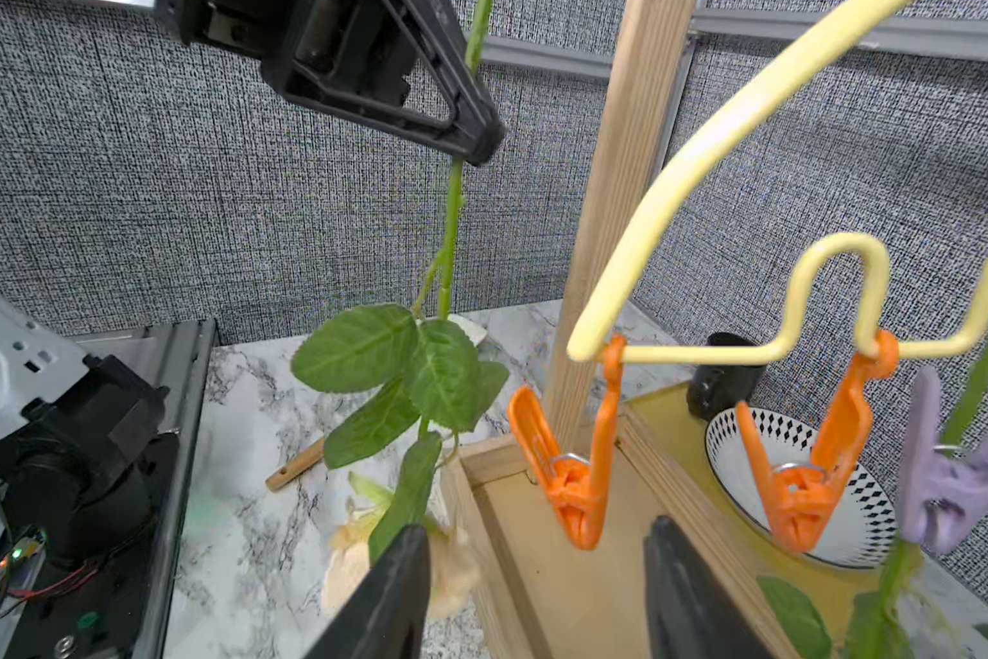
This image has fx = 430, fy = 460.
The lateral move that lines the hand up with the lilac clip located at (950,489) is 104 millimetres to the right.
